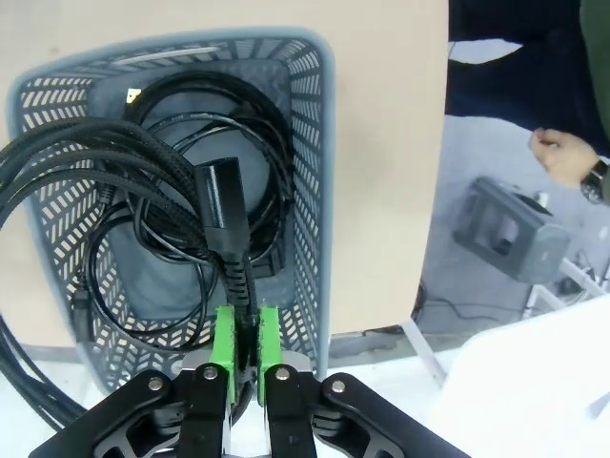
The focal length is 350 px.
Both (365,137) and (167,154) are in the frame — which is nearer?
(167,154)

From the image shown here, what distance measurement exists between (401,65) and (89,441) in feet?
1.21

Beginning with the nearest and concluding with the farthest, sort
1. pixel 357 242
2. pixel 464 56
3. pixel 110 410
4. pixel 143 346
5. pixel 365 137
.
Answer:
pixel 110 410 < pixel 143 346 < pixel 365 137 < pixel 357 242 < pixel 464 56

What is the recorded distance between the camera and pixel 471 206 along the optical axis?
4.533ft

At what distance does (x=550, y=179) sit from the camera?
55.46 inches

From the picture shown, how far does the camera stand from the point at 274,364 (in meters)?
0.11

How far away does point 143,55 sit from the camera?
19.4cm

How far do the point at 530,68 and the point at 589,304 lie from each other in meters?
0.51

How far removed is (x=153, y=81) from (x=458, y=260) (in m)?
1.50

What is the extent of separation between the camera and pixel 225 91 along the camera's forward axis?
0.952 ft

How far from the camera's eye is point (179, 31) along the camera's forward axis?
10.52 inches

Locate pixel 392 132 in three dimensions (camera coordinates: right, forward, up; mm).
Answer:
(91, 345, 110)

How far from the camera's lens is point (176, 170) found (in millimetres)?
126

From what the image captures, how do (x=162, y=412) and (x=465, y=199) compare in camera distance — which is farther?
(x=465, y=199)

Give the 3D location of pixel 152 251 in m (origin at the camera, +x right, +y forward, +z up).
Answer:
(-0.136, 0.290, -0.012)

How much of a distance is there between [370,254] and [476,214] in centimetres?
119.2

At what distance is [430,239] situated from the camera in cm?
141.6

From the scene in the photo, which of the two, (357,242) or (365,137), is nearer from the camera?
(365,137)

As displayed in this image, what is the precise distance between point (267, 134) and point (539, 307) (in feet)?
6.96

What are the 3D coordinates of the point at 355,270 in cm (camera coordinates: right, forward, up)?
(6.0, 41.0, -3.9)

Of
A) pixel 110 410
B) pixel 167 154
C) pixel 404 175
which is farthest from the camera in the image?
pixel 404 175

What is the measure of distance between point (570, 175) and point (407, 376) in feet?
4.43

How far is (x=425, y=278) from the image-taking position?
1499 mm
